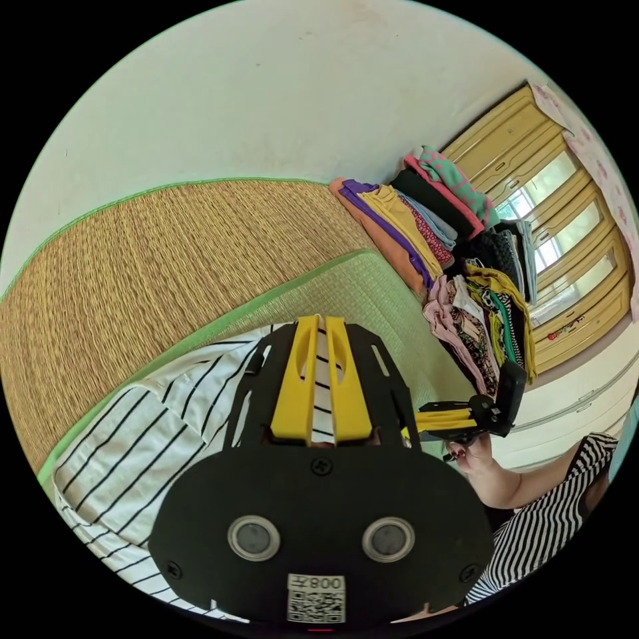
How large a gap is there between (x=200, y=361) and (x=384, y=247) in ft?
1.90

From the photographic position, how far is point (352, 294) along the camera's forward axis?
0.40 meters

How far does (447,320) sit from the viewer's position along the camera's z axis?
1.829ft

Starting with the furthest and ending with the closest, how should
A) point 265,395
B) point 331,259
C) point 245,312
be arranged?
1. point 331,259
2. point 245,312
3. point 265,395

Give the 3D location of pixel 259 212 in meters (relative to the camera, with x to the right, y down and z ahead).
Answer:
(-0.139, -0.253, 0.354)

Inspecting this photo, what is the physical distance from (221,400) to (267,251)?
0.27m

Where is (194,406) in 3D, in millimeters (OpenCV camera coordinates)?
(-148, 90, 174)

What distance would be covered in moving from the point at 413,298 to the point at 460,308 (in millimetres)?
219

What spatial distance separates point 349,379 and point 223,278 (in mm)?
261

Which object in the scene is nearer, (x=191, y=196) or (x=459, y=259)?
(x=191, y=196)

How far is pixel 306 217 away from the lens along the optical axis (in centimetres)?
43.8

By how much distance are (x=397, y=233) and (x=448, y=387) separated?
0.51 meters

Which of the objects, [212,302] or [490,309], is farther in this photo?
[490,309]

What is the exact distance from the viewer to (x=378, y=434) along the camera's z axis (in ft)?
0.20

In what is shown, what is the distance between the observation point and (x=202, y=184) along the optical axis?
0.954ft

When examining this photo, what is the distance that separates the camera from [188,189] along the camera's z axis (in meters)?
0.27

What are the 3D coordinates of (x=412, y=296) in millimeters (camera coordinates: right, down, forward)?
(291, -101, 569)

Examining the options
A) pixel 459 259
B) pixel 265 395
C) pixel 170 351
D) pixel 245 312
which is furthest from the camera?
pixel 459 259

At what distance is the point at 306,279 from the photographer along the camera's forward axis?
347mm

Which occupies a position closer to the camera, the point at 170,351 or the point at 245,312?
the point at 170,351

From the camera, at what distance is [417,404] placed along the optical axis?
381 mm

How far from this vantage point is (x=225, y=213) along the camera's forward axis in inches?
11.85

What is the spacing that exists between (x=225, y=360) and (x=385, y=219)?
59.1cm
